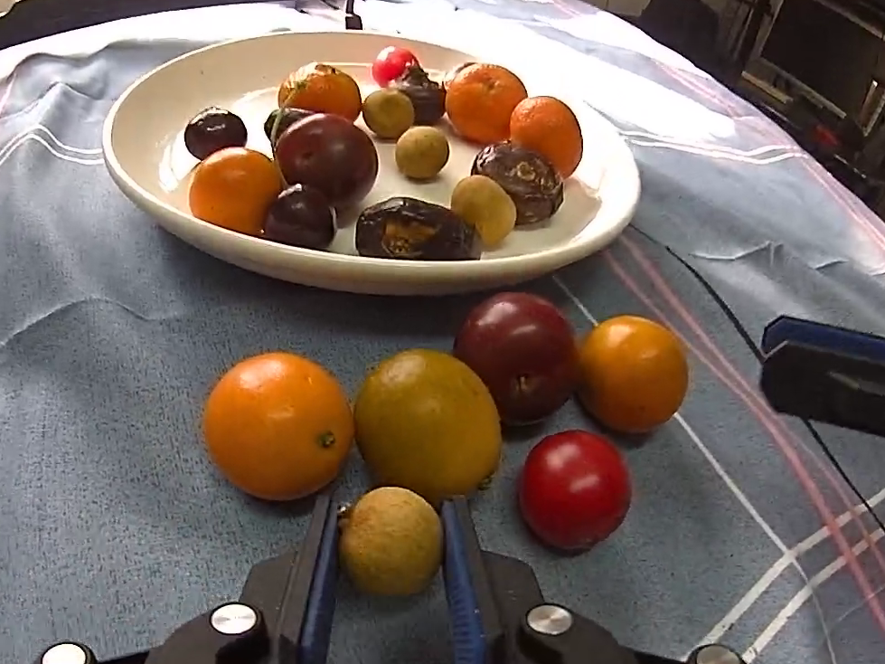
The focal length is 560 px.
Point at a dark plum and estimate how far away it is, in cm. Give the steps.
Location: (517, 355)
Edges: (485, 300), (559, 407)
Apparent span = sqrt((559 - 485)^2 + (407 - 300)^2) = 130 px
True span: about 3.8 cm
Depth = focal length * true span / apparent span = 560 * 3.8 / 130 = 16.4 cm
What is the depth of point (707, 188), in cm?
32.1
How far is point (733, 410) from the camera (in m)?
0.189
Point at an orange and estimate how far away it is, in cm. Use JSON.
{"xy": [277, 425], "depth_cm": 12.5}
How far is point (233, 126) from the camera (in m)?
0.230
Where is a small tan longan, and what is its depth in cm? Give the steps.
Location: (390, 539)
Edges: (390, 486), (390, 596)
Apparent span = 596 - 486 = 110 px
True span: about 2.3 cm
Depth = focal length * true span / apparent span = 560 * 2.3 / 110 = 11.7 cm
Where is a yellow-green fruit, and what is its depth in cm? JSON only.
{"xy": [427, 422], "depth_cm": 13.2}
